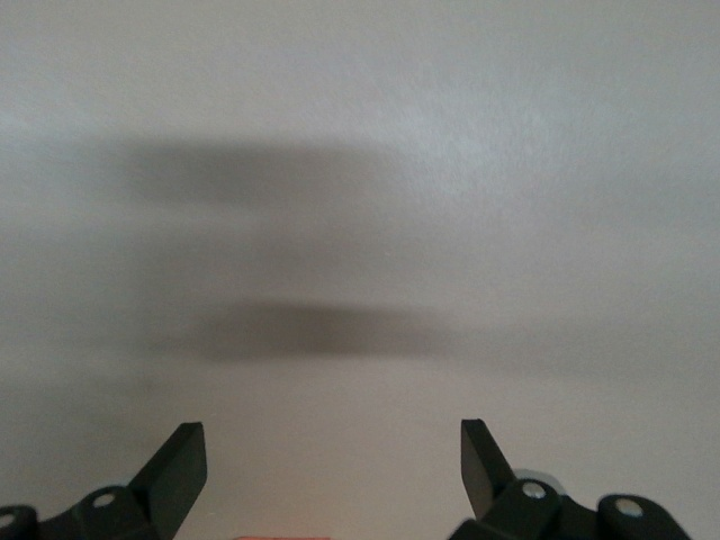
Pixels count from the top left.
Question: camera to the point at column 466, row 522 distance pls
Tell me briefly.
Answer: Roughly 0.088 m from the viewpoint.

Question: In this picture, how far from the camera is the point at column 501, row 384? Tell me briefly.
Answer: Close to 0.265 m.

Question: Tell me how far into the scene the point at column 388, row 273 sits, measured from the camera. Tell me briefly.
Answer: Depth: 0.246 m.

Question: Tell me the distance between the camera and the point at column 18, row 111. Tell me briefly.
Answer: It's 0.222 m away.

